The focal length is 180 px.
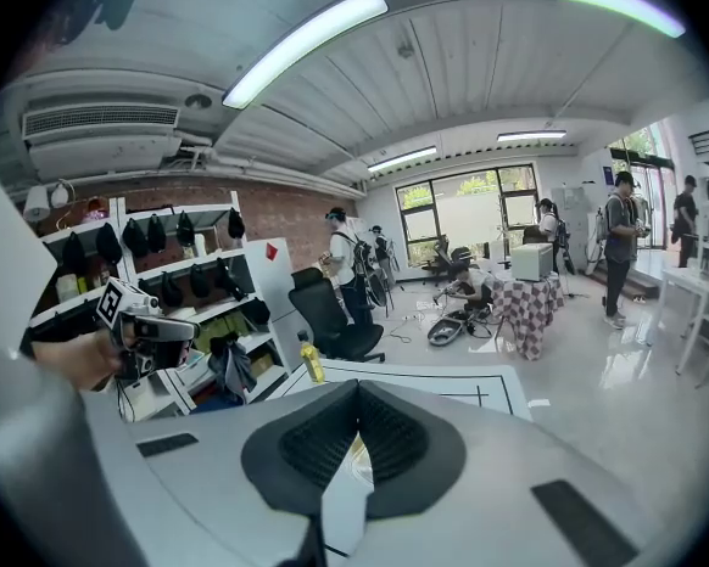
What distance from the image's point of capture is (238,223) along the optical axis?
1453 millimetres

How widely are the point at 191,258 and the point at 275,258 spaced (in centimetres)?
88.1

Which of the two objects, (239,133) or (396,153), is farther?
(396,153)

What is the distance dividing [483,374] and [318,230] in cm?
352.3

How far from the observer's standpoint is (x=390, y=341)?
7.688 feet

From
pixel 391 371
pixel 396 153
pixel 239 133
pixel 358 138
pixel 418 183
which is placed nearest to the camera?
pixel 391 371

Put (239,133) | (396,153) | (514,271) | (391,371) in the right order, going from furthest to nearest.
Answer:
(396,153), (239,133), (514,271), (391,371)

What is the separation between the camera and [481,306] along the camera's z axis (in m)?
2.325

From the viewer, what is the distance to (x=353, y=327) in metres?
1.894

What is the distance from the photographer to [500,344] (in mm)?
1644

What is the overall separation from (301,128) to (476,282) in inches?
121.54

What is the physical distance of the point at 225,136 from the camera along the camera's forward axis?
143.4 cm

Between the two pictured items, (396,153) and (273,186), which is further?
(396,153)

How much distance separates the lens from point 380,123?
2.171 m

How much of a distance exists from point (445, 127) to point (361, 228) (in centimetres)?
275.1

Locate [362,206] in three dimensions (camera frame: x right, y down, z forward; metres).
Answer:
(0.211, -2.092, 4.802)

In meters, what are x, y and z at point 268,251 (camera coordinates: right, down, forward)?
(-0.919, -0.348, 1.874)

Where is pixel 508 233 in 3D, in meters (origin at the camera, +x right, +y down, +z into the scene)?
(3.549, -1.190, 3.471)

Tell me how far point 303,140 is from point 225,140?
3.797 ft

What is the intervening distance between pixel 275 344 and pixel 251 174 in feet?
7.090

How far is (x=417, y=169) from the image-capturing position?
4006mm

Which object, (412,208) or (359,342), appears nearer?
(359,342)

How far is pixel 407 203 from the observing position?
4600 mm
